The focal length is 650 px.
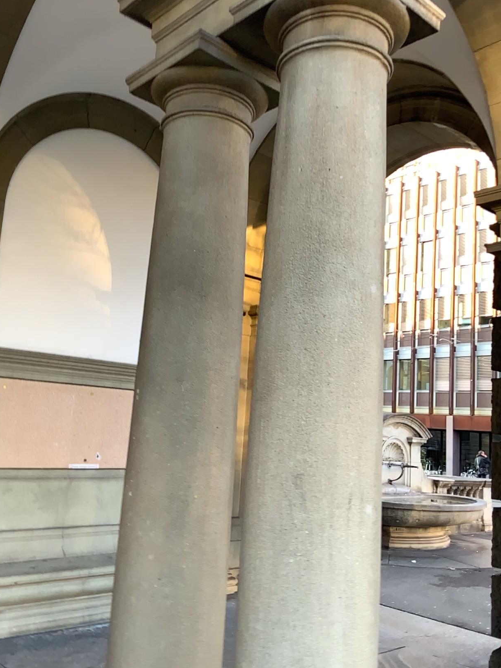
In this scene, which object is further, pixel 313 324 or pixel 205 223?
pixel 205 223

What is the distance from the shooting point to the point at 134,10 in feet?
9.17

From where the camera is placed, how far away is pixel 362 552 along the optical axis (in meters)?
1.80

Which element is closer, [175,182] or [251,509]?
[251,509]

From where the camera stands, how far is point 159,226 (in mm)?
2488

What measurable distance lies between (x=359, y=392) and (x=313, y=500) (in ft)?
1.07

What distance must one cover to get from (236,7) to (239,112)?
0.40 meters

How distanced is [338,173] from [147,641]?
165 centimetres

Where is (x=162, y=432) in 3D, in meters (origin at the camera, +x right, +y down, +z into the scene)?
(-0.31, 0.35, 2.33)

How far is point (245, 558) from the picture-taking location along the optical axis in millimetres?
1826

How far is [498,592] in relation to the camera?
174 inches

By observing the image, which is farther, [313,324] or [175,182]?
[175,182]

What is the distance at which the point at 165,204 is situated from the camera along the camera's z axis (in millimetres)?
2485

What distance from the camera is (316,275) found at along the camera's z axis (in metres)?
1.89

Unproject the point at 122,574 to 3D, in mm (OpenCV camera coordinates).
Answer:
(-450, 844, 2309)

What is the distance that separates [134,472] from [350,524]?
2.93 ft

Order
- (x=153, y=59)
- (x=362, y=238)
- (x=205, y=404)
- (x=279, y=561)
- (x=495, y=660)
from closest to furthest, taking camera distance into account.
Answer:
(x=279, y=561), (x=362, y=238), (x=205, y=404), (x=153, y=59), (x=495, y=660)

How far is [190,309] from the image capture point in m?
2.41

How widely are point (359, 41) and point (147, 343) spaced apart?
1.25 meters

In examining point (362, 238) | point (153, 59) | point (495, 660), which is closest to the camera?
point (362, 238)

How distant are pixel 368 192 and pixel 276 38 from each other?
0.65 metres

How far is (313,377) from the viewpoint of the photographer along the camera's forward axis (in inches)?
72.7

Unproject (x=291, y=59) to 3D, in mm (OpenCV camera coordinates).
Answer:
(132, -875, 2070)
